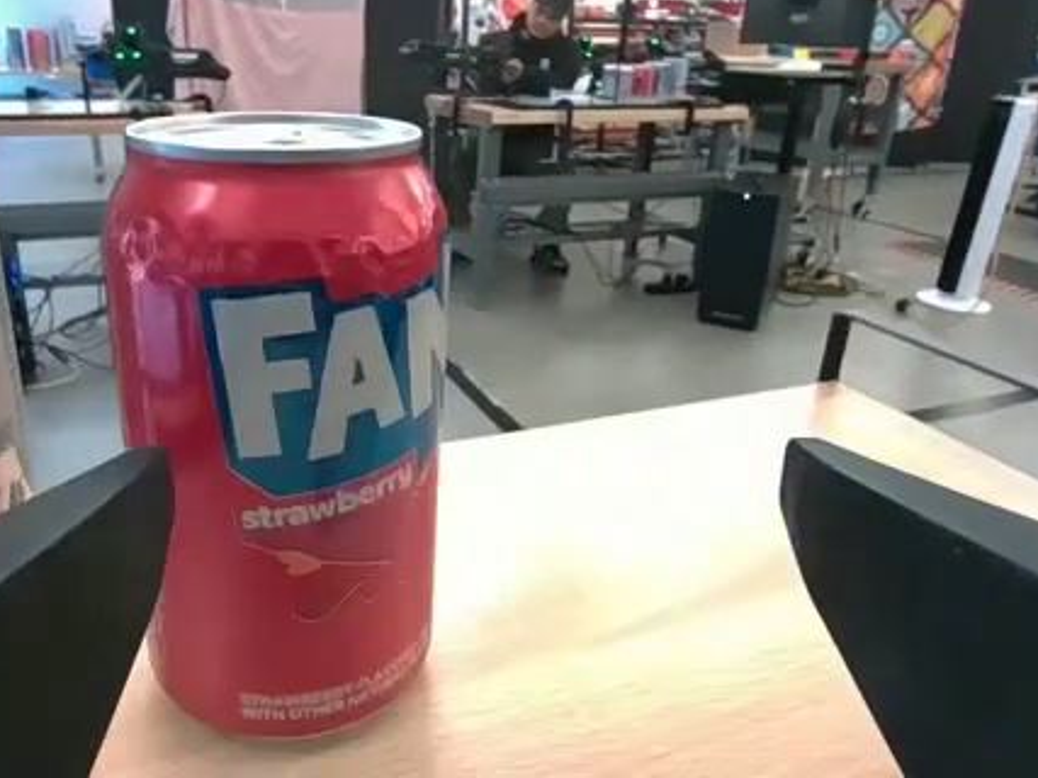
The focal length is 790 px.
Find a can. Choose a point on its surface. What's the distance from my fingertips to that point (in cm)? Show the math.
Where the fingertips would meet: pixel (476, 484), depth ≈ 11.0 cm
Can: pixel (278, 220), depth ≈ 12.7 cm
Ahead = object depth - fingertip depth = 12.7 - 11.0 = 1.7 cm
Right of the fingertips ≈ -3.0 cm
Down from the fingertips ≈ -3.9 cm
Total distance = sqrt(ahead^2 + right^2 + down^2) = sqrt(1.7^2 + (-3.0)^2 + (-3.9)^2) = 5.2 cm
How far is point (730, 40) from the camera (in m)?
3.961
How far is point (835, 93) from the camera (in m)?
4.039
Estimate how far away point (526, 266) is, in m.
4.123
